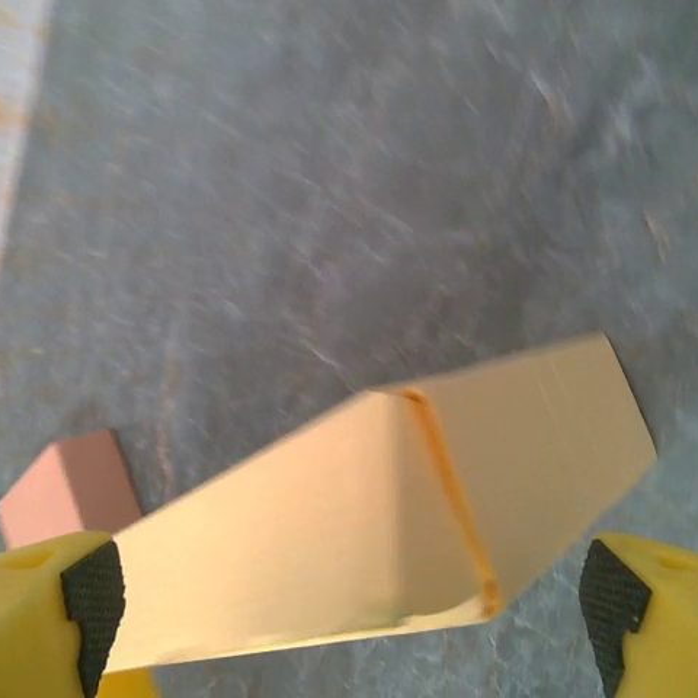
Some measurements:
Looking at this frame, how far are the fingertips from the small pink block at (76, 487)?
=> It measures 322 mm.
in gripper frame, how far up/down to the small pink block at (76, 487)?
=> Go 166 mm down.
